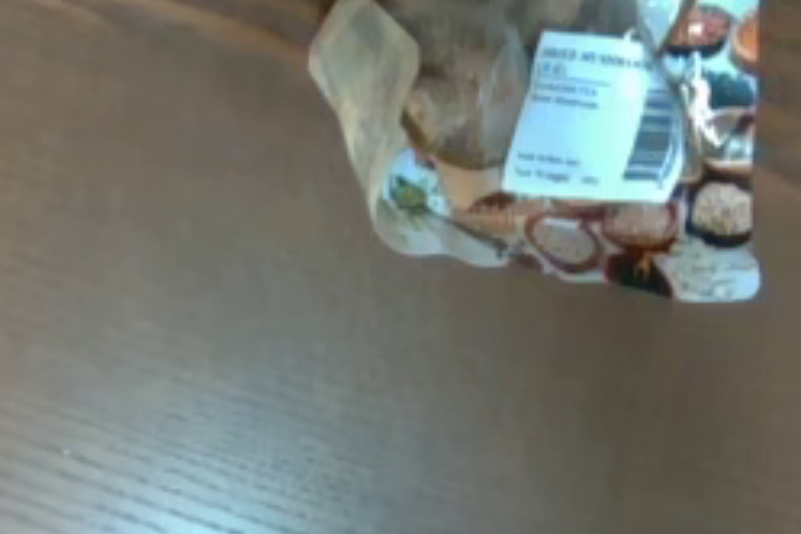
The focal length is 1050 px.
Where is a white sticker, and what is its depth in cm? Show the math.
Pixel: (599, 123)
Endpoints: (590, 197), (604, 37)
Size in pixels = sqrt((604 - 590)^2 + (197 - 37)^2) = 161 px
Real size: about 4.0 cm
Depth = focal length * real size / size in pixels = 1050 * 4.0 / 161 = 26.1 cm
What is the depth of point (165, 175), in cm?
29.2
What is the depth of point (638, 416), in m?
0.291
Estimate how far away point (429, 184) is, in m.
0.255
